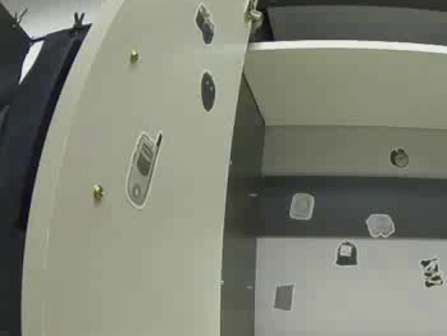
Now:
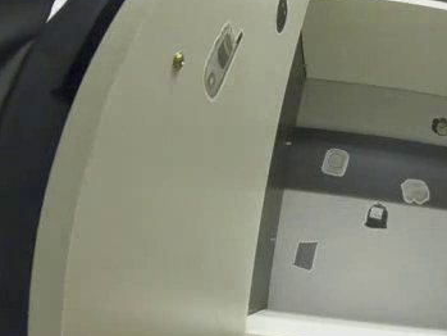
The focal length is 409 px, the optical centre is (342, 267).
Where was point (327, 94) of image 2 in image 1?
[286, 140]
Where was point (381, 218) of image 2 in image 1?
[350, 255]
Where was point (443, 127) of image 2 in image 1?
[402, 158]
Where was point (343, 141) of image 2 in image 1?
[307, 185]
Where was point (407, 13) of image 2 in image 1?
[342, 57]
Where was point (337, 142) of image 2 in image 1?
[301, 187]
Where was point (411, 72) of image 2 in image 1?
[361, 109]
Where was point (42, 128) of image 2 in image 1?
[31, 191]
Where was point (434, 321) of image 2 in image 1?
out of view
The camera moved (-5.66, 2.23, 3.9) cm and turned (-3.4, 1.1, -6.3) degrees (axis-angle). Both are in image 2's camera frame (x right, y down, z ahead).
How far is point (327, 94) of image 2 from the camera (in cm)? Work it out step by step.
Same point in image 1: (286, 140)
Lens distortion: too large to triangulate
Estimated depth ≈ 63.1 cm
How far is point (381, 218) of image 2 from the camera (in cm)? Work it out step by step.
Same point in image 1: (350, 255)
Lens distortion: too large to triangulate
Estimated depth ≈ 64.1 cm
